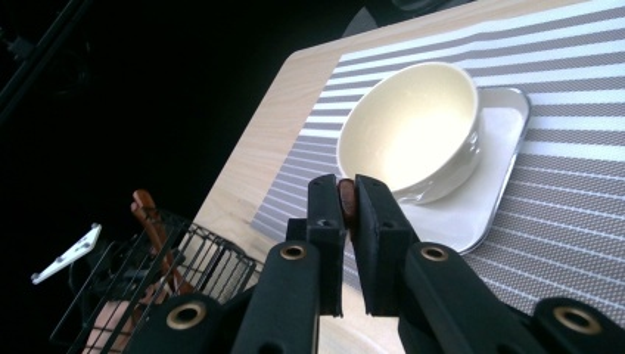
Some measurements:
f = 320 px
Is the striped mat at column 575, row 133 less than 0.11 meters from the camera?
No
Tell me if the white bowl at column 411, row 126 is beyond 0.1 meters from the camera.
Yes
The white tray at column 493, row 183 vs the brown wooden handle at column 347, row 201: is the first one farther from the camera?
Yes
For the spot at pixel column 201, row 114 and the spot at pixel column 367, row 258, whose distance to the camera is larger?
The spot at pixel column 201, row 114
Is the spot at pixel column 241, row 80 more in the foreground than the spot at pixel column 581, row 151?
No
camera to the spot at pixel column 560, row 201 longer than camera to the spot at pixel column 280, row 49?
No
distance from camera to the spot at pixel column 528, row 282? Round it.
0.21 meters
